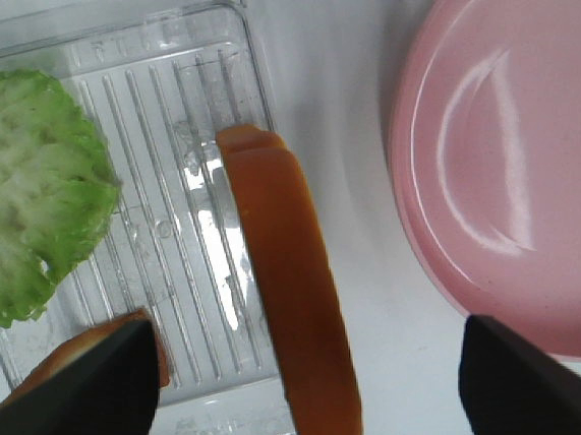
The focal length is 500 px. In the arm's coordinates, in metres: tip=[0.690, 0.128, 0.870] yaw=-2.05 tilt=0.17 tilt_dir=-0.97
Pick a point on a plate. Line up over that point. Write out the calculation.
Plate: at (511, 147)
Spot straight below the gripper: (306, 351)
Error right in the image ≈ 0.114 m
Error up in the image ≈ 0.041 m
Image right, in the arm's axes = (cos(yaw), sin(yaw)) = (cos(-2.05), sin(-2.05)) = (-0.461, -0.887)
Image up, in the arm's axes = (-sin(yaw), cos(yaw)) = (0.887, -0.461)
Move = error right · image right + error up · image up = 0.114 · (-0.461, -0.887) + 0.041 · (0.887, -0.461) = (-0.016, -0.120) m
Goal = tip + move = (0.690, 0.128) + (-0.016, -0.120) = (0.674, 0.008) m
Length of the move = √((-0.016)² + (-0.120)²) = 0.121 m
Lined up before the move (within 0.02 m)? 0.121 ≥ 0.02, so no
